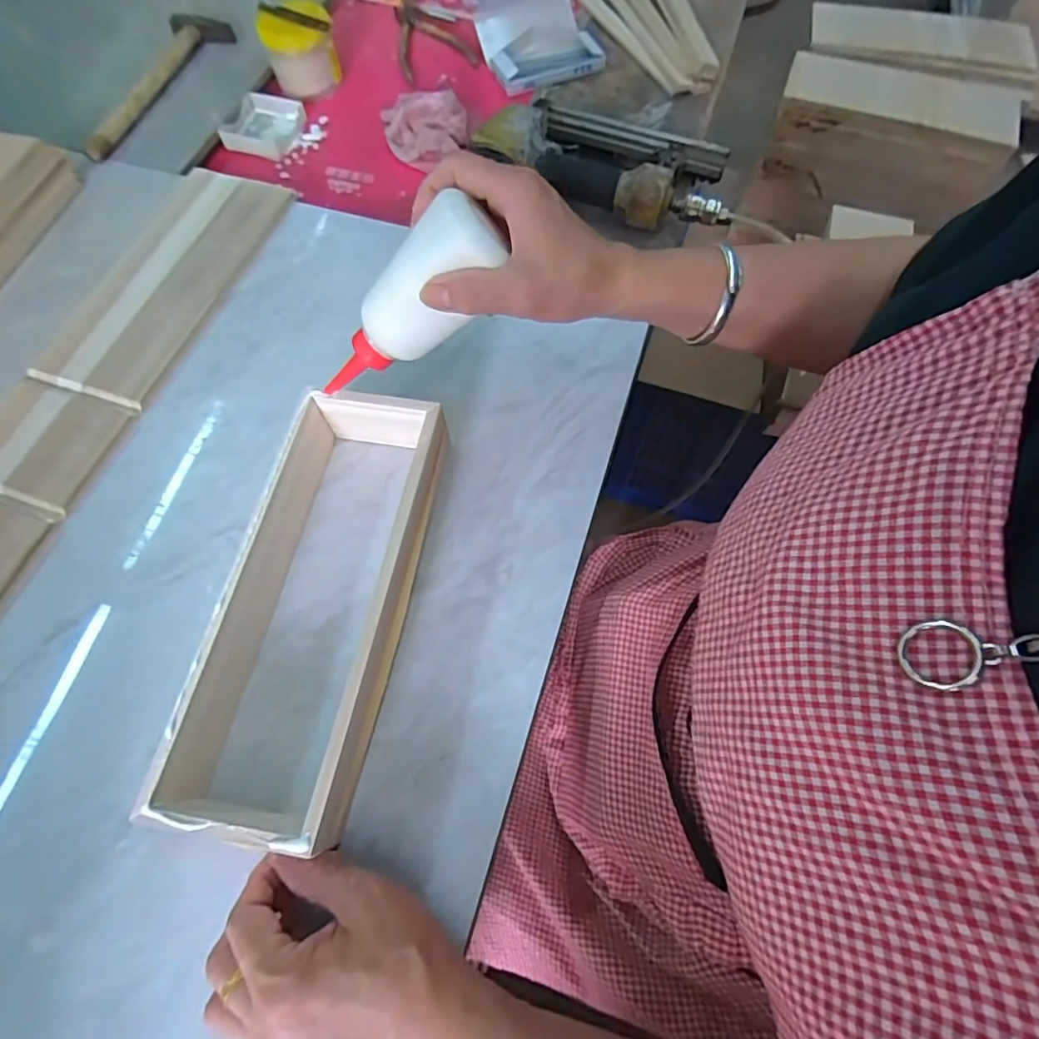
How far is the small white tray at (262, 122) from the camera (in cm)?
61.6
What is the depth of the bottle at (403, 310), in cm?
34.4
